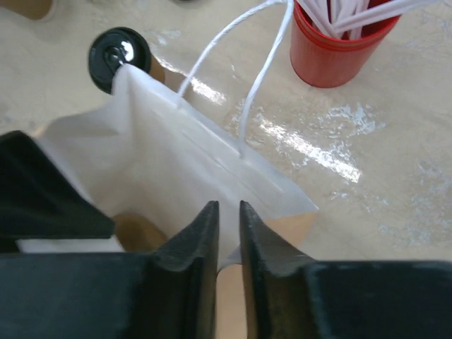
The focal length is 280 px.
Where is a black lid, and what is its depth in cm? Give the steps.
Location: (120, 46)
Endpoints: (90, 72), (145, 41)
Size in pixels = sqrt((145 - 90)**2 + (72 - 41)**2) = 63 px
Actual size ~ 8.3 cm
Distance = focal length * actual size / size in pixels = 280 * 8.3 / 63 = 36.9 cm
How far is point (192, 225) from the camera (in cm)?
10.6
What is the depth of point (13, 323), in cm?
2.9
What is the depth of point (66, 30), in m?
0.48
